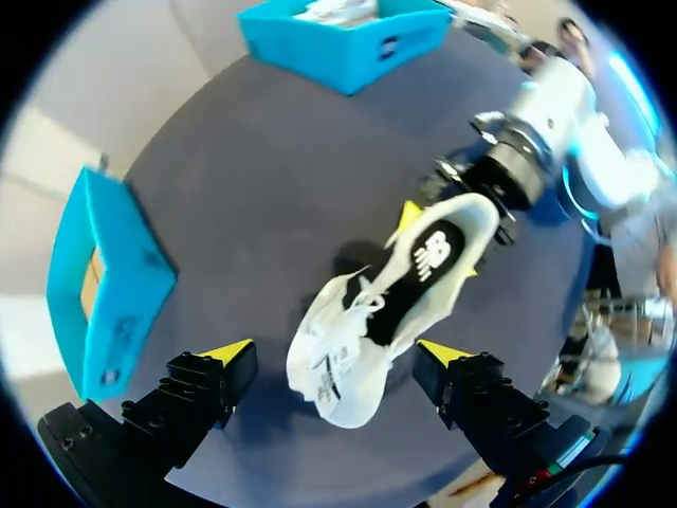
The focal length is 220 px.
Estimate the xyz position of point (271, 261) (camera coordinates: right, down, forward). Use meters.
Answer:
(-0.086, 0.004, 0.287)

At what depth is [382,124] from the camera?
0.304 metres

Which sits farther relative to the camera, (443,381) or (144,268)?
(144,268)

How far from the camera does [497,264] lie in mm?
277

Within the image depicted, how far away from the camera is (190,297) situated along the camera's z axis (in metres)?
0.284

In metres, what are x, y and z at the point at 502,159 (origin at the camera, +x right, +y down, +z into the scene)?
(0.142, -0.085, 0.138)

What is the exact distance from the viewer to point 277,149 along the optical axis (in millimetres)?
304

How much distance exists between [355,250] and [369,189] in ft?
0.281

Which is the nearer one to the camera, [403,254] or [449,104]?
[403,254]

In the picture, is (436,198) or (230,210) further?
(230,210)

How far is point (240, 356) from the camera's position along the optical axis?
8.6 centimetres

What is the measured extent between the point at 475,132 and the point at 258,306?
1.514ft

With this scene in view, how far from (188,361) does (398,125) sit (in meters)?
0.381

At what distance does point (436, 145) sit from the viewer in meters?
0.299

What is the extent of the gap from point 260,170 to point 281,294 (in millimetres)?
183

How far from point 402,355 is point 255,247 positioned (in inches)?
9.62

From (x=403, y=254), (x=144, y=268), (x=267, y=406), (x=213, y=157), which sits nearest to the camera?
(x=403, y=254)

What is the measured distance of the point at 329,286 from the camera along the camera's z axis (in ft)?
0.893

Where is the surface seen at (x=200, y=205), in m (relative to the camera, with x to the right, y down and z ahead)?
(-0.214, -0.084, 0.299)

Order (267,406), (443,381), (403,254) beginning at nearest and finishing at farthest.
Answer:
(443,381), (403,254), (267,406)

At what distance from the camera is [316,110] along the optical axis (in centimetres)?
31.0

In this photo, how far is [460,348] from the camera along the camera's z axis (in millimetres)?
266

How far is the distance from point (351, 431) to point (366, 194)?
1.125 feet
